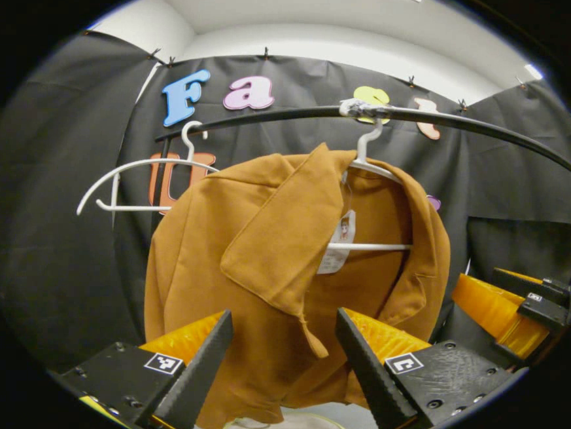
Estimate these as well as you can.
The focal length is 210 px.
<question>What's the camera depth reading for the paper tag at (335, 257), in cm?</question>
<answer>22.8 centimetres</answer>
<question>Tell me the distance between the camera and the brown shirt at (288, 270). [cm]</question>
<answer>14.4 centimetres</answer>
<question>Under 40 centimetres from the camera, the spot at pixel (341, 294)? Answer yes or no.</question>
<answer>yes</answer>
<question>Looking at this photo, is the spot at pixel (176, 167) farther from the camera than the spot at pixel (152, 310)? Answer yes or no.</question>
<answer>yes</answer>
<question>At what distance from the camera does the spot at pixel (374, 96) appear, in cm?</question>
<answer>76.6 centimetres</answer>
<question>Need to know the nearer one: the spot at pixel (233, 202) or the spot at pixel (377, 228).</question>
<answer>the spot at pixel (233, 202)</answer>
